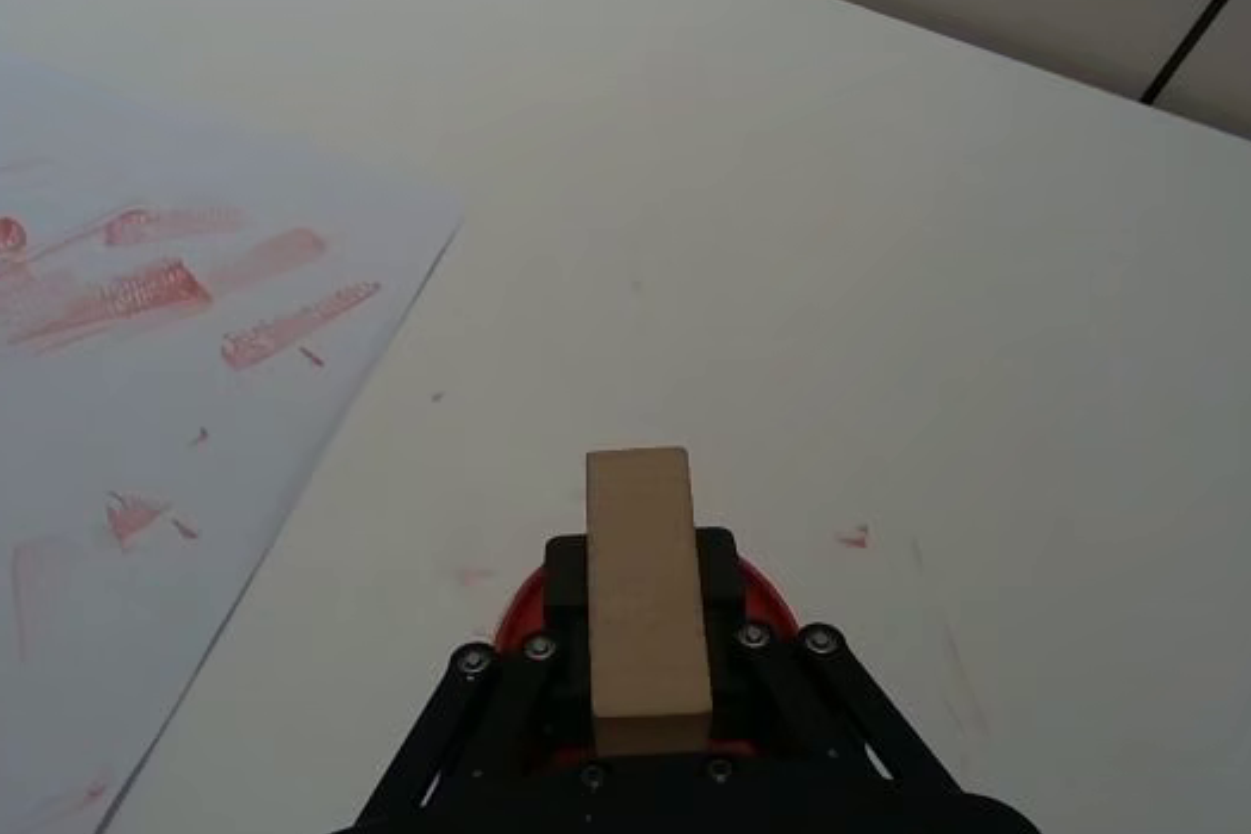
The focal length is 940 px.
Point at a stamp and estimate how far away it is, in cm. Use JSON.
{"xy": [644, 601], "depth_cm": 14.7}
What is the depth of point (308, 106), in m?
0.275
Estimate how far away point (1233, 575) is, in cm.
21.8
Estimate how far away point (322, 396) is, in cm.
22.0
